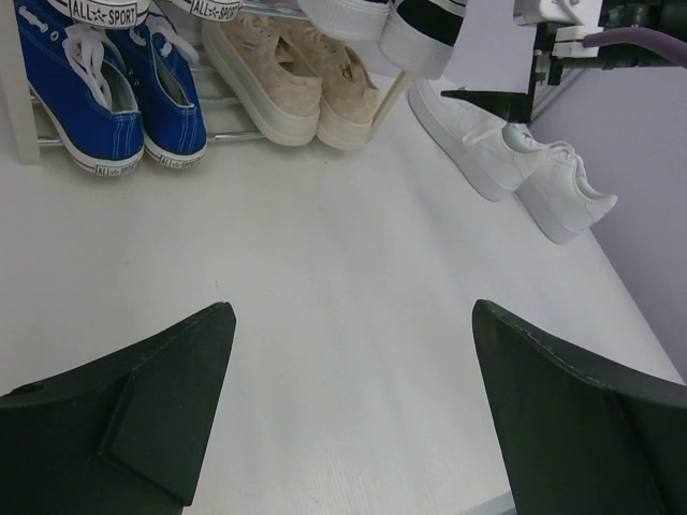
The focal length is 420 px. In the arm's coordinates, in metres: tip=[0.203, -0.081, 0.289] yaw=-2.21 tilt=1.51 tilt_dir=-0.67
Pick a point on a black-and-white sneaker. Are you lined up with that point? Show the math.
Black-and-white sneaker: at (423, 27)
Where the gripper would land if lowered straight down: (218, 455)
Offset right in the picture ≈ 0.084 m
Offset up in the picture ≈ 0.339 m
Picture right, in the arm's axes = (cos(yaw), sin(yaw)) = (cos(-2.21), sin(-2.21)) = (-0.597, -0.803)
Picture up, in the arm's axes = (-sin(yaw), cos(yaw)) = (0.803, -0.597)
Move = offset right * picture right + offset up * picture up = 0.084 * (-0.597, -0.803) + 0.339 * (0.803, -0.597) = (0.222, -0.270) m
New position = tip + move = (0.203, -0.081) + (0.222, -0.270) = (0.425, -0.351) m
Distance to move = sqrt(0.222^2 + (-0.270)^2) = 0.350 m
Lined up (within 0.02 m)? 0.350 >= 0.02, so no
